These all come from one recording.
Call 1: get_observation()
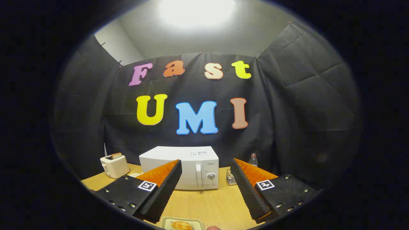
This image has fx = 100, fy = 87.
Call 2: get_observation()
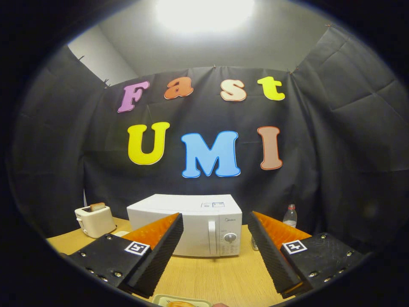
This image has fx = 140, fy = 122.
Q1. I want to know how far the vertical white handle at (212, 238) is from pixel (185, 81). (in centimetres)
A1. 111.8

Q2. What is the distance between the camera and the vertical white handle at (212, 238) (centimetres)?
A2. 35.8

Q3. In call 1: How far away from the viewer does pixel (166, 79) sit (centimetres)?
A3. 88.9

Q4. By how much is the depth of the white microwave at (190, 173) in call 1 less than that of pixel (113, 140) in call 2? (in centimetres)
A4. 45.0

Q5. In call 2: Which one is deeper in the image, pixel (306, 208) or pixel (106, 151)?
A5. pixel (106, 151)

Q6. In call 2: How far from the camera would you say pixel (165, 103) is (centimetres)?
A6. 91.5

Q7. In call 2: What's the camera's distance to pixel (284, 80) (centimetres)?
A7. 84.9

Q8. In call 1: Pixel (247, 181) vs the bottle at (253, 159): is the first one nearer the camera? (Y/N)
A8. Y

